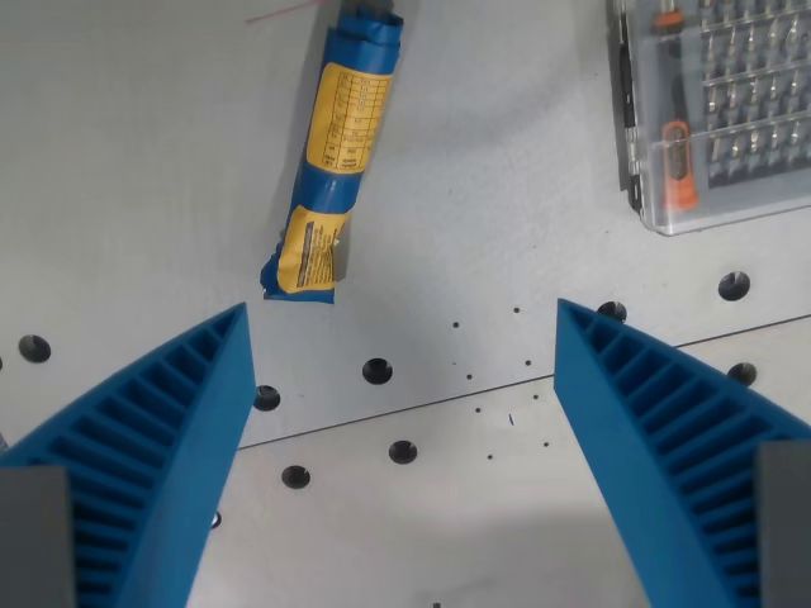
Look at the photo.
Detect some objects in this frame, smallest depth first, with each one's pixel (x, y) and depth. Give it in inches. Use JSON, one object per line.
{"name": "blue and yellow tube", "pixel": [361, 53], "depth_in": 13.6}
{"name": "silver screwdriver bit", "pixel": [773, 34], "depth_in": 14.6}
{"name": "silver screwdriver bit", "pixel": [710, 57], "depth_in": 14.7}
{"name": "silver screwdriver bit", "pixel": [730, 61], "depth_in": 14.7}
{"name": "clear plastic toolbox", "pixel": [719, 91], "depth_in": 14.9}
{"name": "silver screwdriver bit", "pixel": [792, 101], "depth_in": 15.1}
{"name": "silver screwdriver bit", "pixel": [772, 104], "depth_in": 15.1}
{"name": "silver screwdriver bit", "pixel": [753, 107], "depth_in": 15.1}
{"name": "silver screwdriver bit", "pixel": [731, 114], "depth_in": 15.1}
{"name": "silver screwdriver bit", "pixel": [716, 143], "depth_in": 15.4}
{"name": "silver screwdriver bit", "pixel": [795, 138], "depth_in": 15.4}
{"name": "silver screwdriver bit", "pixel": [774, 139], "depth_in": 15.4}
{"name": "silver screwdriver bit", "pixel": [753, 158], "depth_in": 15.6}
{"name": "silver screwdriver bit", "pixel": [734, 165], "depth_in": 15.6}
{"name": "orange and black screwdriver", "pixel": [681, 193], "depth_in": 15.6}

